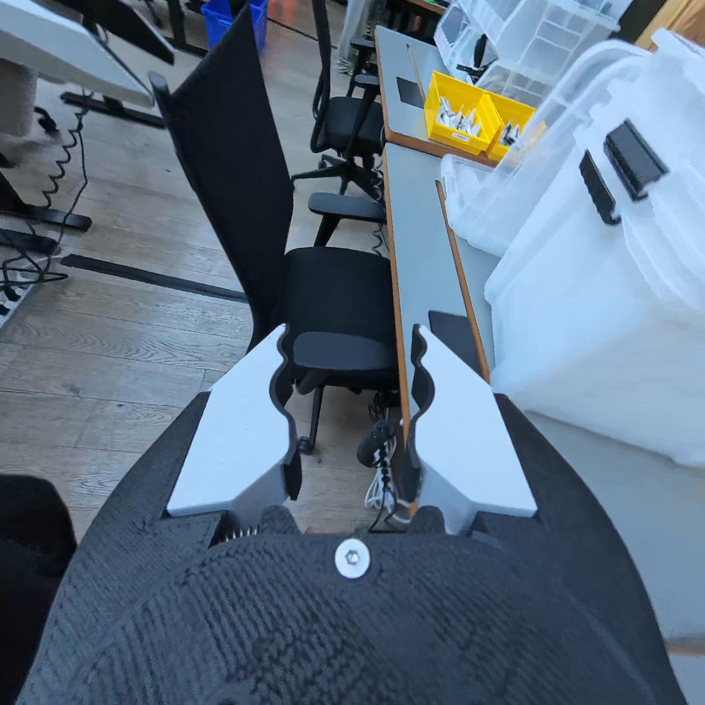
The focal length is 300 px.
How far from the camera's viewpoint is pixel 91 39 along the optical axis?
0.389ft

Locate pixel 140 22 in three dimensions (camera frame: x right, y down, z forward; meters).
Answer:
(-0.104, -0.161, 0.145)

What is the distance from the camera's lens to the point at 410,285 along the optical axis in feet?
2.149

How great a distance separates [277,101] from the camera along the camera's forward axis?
8.163 ft

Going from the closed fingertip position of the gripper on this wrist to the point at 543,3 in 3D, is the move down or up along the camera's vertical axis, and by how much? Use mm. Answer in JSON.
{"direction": "up", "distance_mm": 1092}

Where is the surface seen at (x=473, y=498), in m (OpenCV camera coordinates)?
(0.026, 0.031, 0.063)

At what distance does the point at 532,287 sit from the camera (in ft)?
1.661

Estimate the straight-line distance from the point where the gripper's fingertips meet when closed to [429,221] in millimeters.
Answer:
760

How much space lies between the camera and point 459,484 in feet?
0.214

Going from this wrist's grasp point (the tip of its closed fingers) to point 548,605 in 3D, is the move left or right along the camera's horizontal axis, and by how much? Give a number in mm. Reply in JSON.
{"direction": "right", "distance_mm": 30}

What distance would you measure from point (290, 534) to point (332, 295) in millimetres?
878

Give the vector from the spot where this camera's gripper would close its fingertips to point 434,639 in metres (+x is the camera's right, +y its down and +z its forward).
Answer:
(0.011, 0.055, -0.111)

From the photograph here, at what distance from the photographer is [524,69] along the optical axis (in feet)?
3.531

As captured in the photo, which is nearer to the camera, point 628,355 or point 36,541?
point 36,541

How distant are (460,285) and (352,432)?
29.41 inches

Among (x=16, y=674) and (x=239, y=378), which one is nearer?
(x=239, y=378)

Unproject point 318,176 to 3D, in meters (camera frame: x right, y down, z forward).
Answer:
(-0.210, -1.092, 1.830)

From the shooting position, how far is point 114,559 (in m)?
0.053

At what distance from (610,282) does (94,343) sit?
149.5 cm

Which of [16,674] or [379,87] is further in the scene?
[379,87]

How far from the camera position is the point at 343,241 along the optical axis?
5.834 feet

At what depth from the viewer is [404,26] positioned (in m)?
2.602

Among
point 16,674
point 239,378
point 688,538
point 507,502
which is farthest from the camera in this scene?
point 688,538

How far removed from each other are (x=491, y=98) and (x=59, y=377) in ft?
6.085

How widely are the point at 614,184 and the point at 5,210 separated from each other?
2.048 meters

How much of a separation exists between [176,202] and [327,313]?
132.7 cm

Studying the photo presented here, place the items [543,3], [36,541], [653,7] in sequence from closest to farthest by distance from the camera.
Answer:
[36,541] < [543,3] < [653,7]
